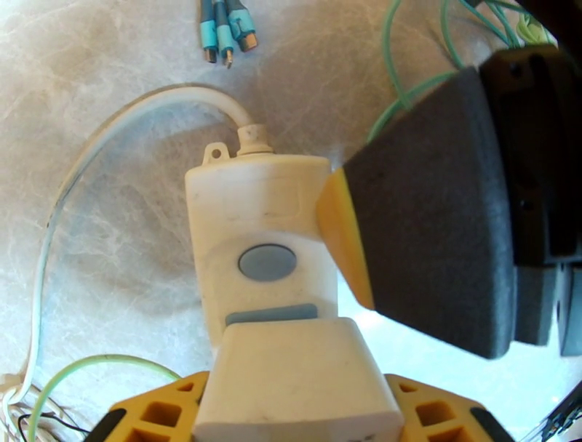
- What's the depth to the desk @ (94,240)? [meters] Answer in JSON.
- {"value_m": 0.126}
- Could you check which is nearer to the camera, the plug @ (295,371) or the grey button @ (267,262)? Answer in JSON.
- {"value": "plug"}
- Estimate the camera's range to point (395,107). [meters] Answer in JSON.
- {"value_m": 0.127}
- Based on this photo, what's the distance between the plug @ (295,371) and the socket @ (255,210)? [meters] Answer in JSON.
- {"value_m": 0.050}
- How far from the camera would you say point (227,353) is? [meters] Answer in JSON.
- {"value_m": 0.084}
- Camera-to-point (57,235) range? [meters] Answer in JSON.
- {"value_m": 0.123}
